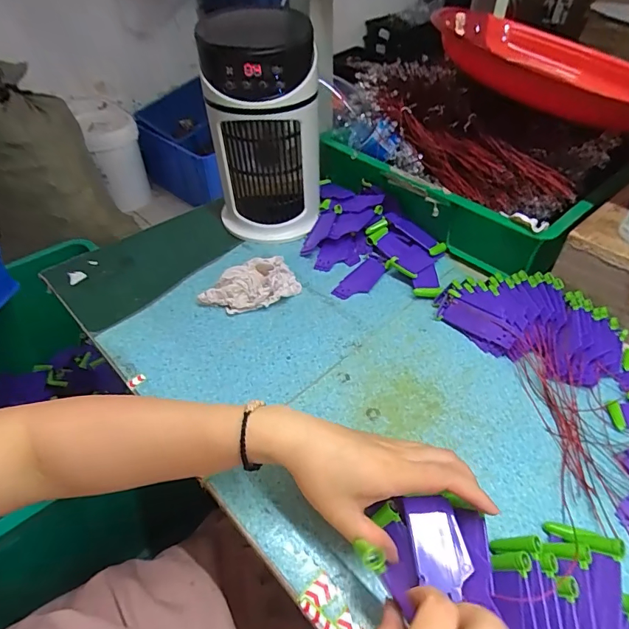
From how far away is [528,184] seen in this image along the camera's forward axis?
533 millimetres

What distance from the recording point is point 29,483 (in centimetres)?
29.1

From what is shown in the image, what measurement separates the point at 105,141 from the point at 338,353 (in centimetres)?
186.2

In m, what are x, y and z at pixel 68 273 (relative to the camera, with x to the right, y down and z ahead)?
(-0.311, -0.050, 0.559)

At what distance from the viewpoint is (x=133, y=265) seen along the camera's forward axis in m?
0.580

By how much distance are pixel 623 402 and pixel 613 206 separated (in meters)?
0.234

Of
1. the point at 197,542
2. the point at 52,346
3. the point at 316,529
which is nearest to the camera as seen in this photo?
the point at 316,529

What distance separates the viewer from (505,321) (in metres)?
0.448

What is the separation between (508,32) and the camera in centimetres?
69.5

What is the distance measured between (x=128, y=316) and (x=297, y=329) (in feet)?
0.646

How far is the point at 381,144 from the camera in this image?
2.052 ft

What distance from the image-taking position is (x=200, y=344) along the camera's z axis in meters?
0.468

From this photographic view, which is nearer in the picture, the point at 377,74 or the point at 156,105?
the point at 377,74

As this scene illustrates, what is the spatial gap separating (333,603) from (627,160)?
25.92 inches

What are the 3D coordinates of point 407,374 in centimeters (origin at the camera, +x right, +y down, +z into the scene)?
(9.5, 6.2, 43.0)

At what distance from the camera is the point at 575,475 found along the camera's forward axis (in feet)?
1.136

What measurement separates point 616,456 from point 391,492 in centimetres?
22.3

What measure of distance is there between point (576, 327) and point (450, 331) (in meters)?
0.124

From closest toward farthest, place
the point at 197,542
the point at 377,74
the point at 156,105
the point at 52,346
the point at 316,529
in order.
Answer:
the point at 316,529 < the point at 197,542 < the point at 377,74 < the point at 52,346 < the point at 156,105

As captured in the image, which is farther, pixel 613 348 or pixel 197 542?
pixel 197 542

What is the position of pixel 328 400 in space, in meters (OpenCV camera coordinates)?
(0.014, 0.085, 0.411)

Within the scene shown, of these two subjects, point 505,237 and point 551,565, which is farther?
point 505,237

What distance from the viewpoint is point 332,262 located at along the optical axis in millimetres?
564
